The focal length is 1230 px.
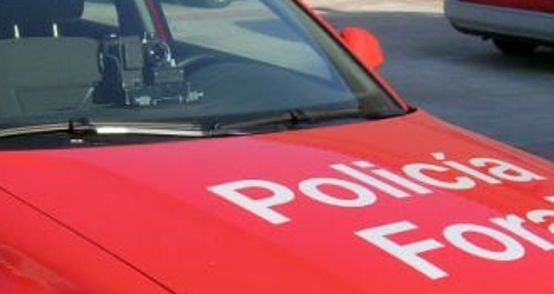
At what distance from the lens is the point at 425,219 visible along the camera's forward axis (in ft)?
9.27

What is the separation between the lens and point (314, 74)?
3806 millimetres

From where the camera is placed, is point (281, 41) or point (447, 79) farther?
point (447, 79)

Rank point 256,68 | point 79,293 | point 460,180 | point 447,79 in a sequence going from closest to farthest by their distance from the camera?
1. point 79,293
2. point 460,180
3. point 256,68
4. point 447,79

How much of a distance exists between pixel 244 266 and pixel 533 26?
953 cm

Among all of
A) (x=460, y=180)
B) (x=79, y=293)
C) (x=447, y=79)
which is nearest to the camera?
(x=79, y=293)

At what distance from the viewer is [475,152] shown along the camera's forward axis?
352 centimetres

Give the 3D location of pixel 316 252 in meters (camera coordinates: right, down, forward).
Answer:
(0.08, 0.22, 2.58)

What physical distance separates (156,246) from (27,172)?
466 mm

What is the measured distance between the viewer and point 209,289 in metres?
2.39

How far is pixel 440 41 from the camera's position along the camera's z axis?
541 inches

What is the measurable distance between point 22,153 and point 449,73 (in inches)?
354

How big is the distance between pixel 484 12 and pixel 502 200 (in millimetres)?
9162

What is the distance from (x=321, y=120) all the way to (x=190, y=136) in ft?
1.56

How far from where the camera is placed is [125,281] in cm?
242

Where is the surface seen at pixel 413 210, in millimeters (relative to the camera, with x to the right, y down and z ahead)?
(314, 147, 2864)

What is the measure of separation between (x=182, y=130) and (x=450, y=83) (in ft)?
26.5

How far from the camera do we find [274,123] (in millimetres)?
3394

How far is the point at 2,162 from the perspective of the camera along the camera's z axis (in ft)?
9.43

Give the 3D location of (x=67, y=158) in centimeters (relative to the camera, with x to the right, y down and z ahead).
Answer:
(-50, 3, 293)

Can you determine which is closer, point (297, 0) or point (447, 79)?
point (297, 0)

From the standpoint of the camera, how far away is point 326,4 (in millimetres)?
16615

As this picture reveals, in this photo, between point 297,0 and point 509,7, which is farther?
point 509,7
